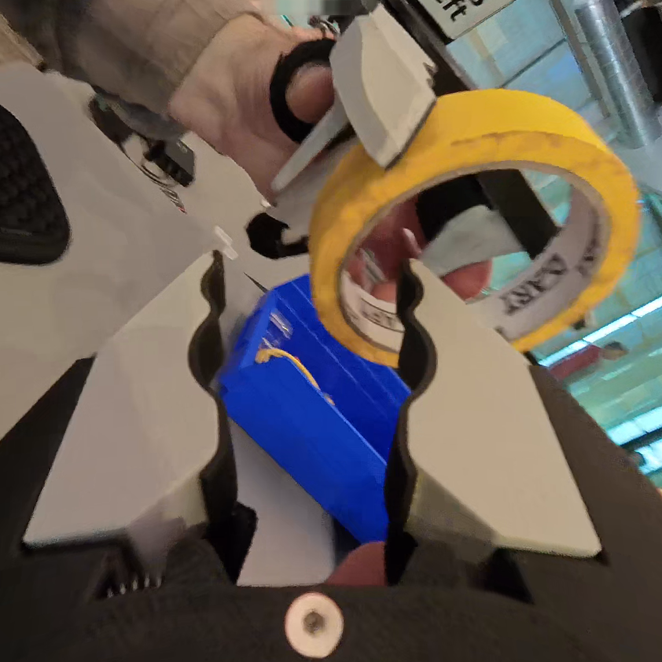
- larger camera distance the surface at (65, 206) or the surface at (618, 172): The surface at (65, 206)
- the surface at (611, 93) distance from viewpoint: 419.0 centimetres
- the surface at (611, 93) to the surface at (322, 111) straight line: 517.0 centimetres
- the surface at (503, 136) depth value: 10.8 centimetres
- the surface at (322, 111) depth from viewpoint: 17.8 centimetres
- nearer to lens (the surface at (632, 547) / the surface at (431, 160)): The surface at (632, 547)
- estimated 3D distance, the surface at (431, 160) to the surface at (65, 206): 44.1 centimetres
